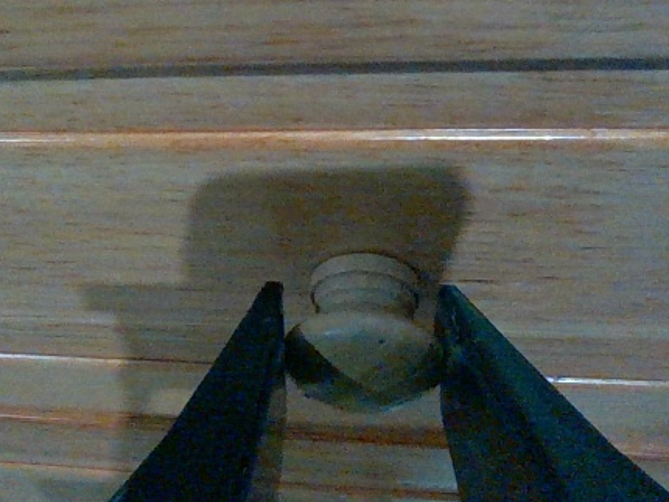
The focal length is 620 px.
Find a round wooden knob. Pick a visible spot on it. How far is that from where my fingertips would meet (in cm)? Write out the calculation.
Where the fingertips would meet: pixel (357, 309), depth ≈ 10.2 cm
Round wooden knob: pixel (361, 348), depth ≈ 8.7 cm
Ahead = object depth - fingertip depth = 8.7 - 10.2 = -1.5 cm
Right of the fingertips ≈ -0.1 cm
Down from the fingertips ≈ 0.2 cm
Straight-line distance = √(ahead² + right² + down²) = √((-1.5)² + (-0.1)² + 0.2²) = 1.5 cm
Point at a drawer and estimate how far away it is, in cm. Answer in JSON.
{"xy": [41, 216], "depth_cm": 9.7}
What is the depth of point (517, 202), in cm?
8.6
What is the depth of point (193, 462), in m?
0.06
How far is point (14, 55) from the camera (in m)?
0.07
